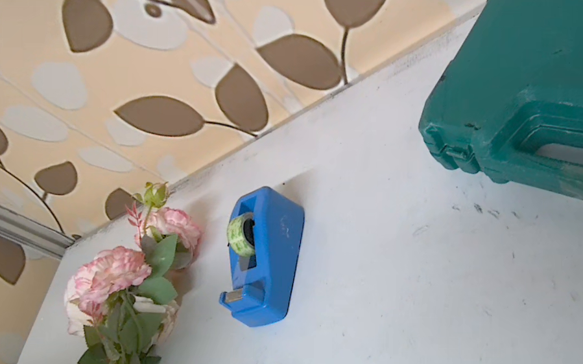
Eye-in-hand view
### Estimate the distance that separates the surface at (554,136) and the surface at (103,236). Measure in cm.
My estimate is 76.8 cm.

### So how far away from us is the surface at (384,333) in this picture (cm)?
Estimated at 31.6 cm.

### Do you think the surface at (554,136) or the surface at (355,320) is closer to the camera?
The surface at (554,136) is nearer.

